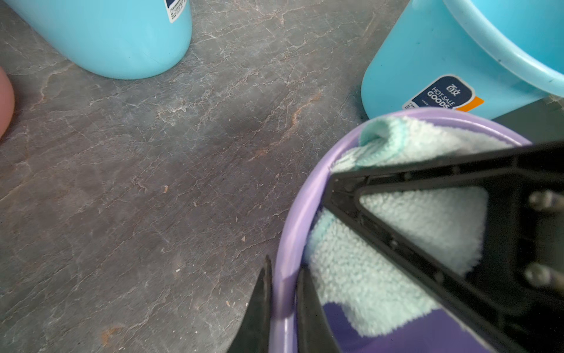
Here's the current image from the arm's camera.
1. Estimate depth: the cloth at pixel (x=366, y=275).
It's 0.089 m away.
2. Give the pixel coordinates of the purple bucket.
(x=293, y=232)
